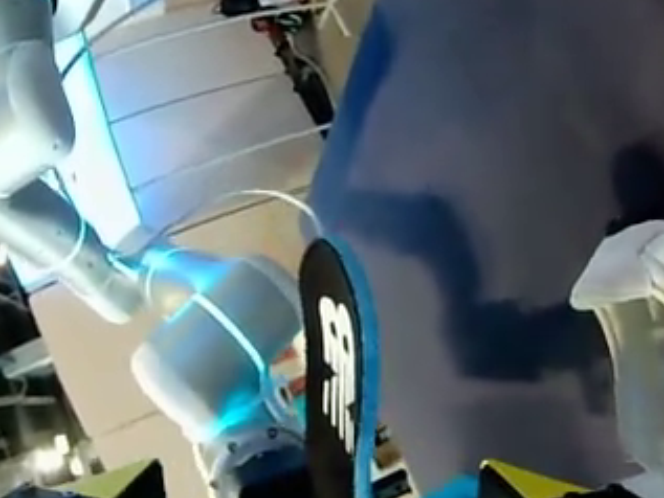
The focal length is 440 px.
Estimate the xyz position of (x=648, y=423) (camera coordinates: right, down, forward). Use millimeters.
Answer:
(200, 102, 210)

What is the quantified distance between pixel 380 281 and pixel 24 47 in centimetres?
64.4

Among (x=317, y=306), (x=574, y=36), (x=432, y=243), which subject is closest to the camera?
(x=317, y=306)

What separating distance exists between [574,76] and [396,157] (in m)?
0.31

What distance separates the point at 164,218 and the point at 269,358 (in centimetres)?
193.4

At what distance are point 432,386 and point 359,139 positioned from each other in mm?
415

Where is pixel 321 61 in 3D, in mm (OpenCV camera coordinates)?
(-56, -1089, 2406)

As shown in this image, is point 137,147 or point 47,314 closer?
point 47,314

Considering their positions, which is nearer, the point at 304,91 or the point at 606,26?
the point at 606,26

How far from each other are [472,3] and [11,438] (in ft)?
22.77

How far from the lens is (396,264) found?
68.8 cm

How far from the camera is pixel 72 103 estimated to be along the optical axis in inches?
62.21

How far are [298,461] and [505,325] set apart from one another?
311 millimetres

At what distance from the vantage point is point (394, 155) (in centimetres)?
57.9

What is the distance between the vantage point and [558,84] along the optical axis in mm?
306

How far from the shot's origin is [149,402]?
1964 mm

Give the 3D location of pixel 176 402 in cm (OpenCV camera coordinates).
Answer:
(-13.5, 13.1, 35.0)

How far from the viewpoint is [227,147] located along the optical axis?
2390 millimetres

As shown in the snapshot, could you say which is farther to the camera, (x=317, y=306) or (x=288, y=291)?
(x=288, y=291)

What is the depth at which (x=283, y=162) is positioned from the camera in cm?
238.8

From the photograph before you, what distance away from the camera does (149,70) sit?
238.8 cm

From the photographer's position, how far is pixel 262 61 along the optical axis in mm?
2605

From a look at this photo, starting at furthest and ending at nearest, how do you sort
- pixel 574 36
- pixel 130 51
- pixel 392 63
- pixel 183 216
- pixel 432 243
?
pixel 130 51
pixel 183 216
pixel 432 243
pixel 392 63
pixel 574 36
